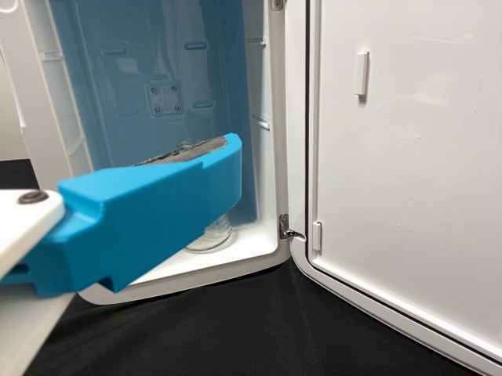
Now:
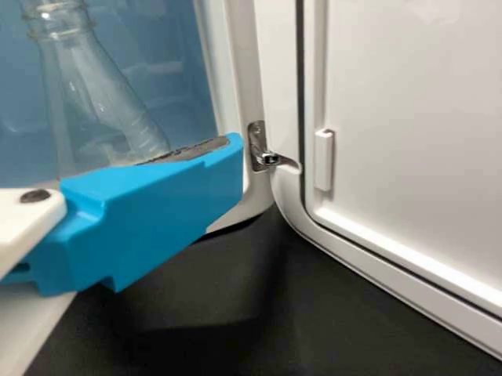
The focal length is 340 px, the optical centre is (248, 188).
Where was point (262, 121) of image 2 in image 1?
[286, 214]
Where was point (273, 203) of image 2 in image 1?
[290, 258]
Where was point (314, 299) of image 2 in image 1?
[312, 305]
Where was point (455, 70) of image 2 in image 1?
[362, 206]
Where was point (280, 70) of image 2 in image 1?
[297, 195]
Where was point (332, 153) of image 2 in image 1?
[321, 233]
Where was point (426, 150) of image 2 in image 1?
[357, 234]
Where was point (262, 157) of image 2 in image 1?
[286, 232]
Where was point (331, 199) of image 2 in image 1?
[320, 254]
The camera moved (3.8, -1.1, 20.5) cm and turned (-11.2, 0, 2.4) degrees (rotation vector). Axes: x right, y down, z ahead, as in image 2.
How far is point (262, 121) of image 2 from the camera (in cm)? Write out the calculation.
Same point in image 1: (286, 214)
Lens distortion: small
With the camera's turn undone = (286, 214) rotated by (11.2, 0, -2.4) degrees = (286, 146)
Shift in y = 146 - 121 = 25 px
Pixels from centre = 146 - 188 = -42 px
Depth = (focal length · move down - pixels from centre · move ahead) / shift = (340 · (-1.1) - (-42) · 20.5) / 25 = (-374 - (-861)) / 25 = 487 / 25 = 19.5 cm
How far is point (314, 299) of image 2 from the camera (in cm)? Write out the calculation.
Same point in image 1: (312, 305)
Lens distortion: small
With the camera's turn undone = (312, 305) rotated by (11.2, 0, -2.4) degrees = (312, 232)
Shift in y = 232 - 299 = -67 px
Pixels from centre = 232 - 188 = 44 px
Depth = (focal length · move down - pixels from centre · move ahead) / shift = (340 · (-1.1) - 44 · 20.5) / (-67) = (-374 - 902) / (-67) = -1276 / (-67) = 19.0 cm
